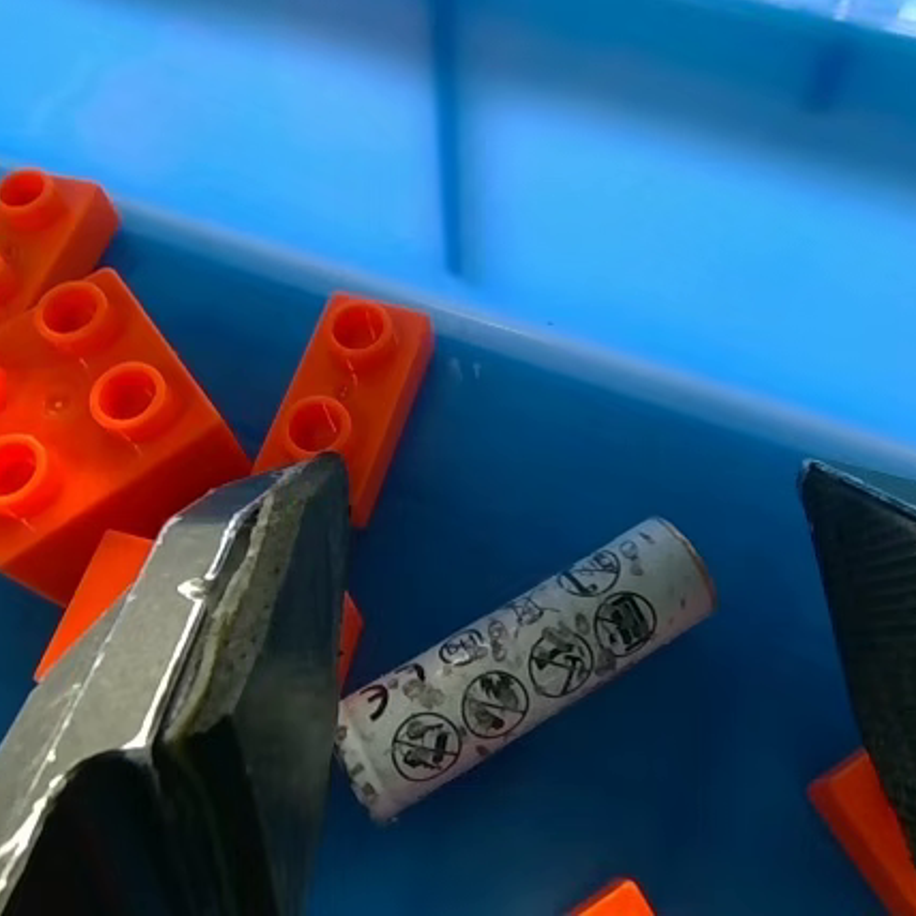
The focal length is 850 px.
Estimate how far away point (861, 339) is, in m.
0.11
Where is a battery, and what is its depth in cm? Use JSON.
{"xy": [446, 711], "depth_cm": 9.5}
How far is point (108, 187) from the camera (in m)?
0.15
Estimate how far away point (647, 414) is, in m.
0.12
